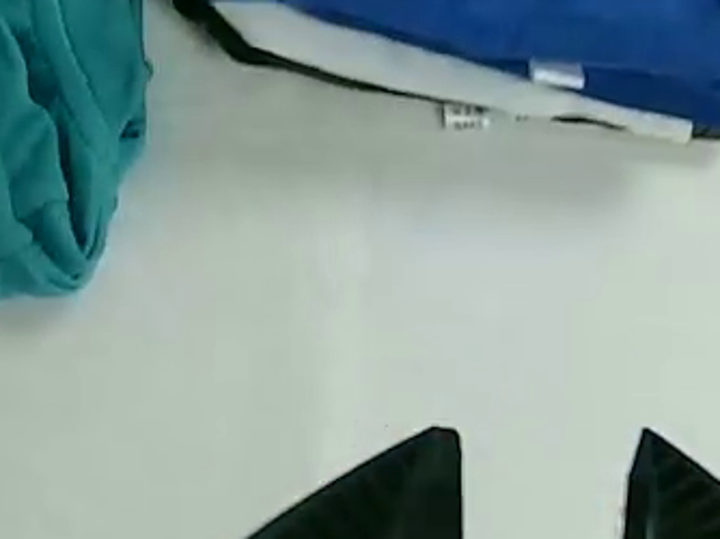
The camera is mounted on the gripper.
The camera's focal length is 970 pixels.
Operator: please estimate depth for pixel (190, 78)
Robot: About 11.1 in from the camera.
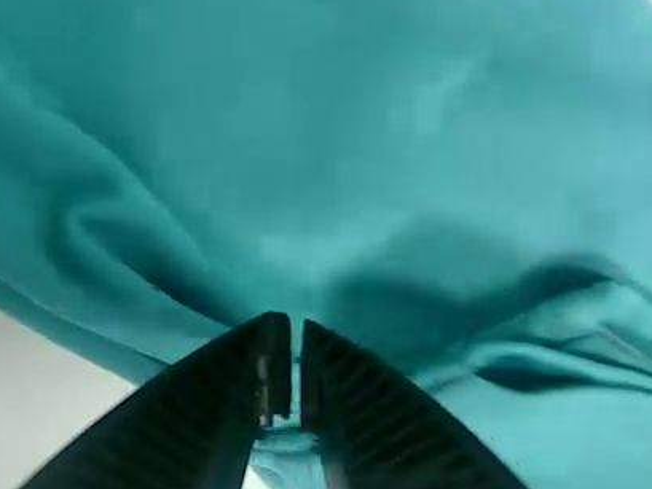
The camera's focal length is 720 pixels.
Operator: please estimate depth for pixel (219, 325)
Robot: About 5.9 in from the camera.
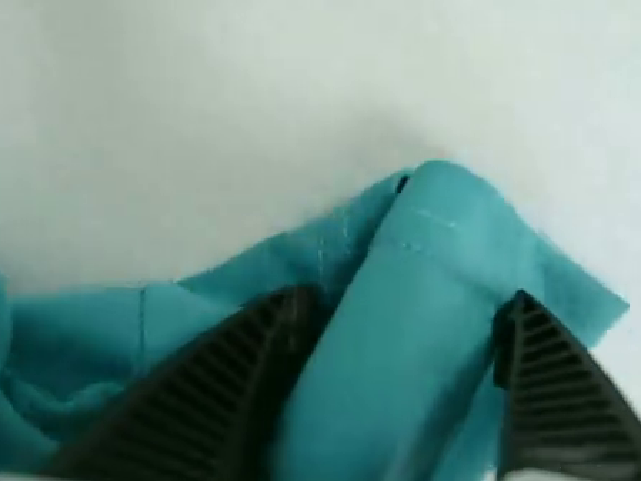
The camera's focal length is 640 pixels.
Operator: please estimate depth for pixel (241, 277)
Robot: About 5.4 in from the camera.
